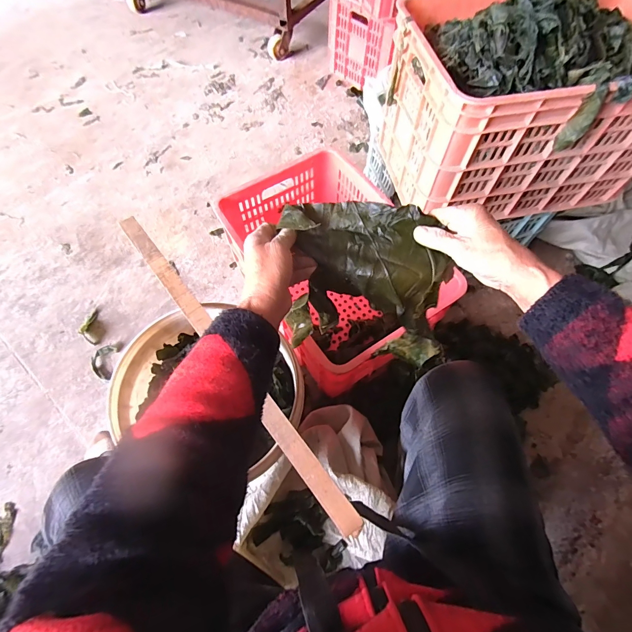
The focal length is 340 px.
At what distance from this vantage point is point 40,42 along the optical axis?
4.966ft

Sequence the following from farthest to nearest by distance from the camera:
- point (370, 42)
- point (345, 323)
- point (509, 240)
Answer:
point (370, 42) → point (345, 323) → point (509, 240)

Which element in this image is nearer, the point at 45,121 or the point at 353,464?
the point at 353,464

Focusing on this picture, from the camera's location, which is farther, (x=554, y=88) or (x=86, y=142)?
(x=86, y=142)

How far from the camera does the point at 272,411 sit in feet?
1.53

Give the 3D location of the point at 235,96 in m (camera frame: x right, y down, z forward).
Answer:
(-0.330, -0.898, 1.407)

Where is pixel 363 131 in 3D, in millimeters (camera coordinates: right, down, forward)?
(182, -701, 1310)

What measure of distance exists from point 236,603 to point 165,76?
1.79m

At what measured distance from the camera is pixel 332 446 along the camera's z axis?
0.70m

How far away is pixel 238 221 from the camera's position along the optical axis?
0.87m

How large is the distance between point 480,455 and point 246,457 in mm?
280

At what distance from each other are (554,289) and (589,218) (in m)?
0.88

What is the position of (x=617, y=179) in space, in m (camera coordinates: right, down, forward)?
(0.636, -0.289, 0.728)

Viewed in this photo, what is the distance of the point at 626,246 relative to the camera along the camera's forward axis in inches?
38.45

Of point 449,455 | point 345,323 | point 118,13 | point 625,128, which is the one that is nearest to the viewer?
point 449,455

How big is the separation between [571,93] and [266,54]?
4.557ft

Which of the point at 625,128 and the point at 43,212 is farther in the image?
the point at 43,212

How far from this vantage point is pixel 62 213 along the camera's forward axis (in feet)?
3.76

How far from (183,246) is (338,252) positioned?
835 millimetres

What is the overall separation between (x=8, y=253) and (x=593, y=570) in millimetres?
1601

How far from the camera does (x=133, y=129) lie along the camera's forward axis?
1319 mm

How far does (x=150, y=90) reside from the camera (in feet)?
4.66

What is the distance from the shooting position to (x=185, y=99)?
139.4cm
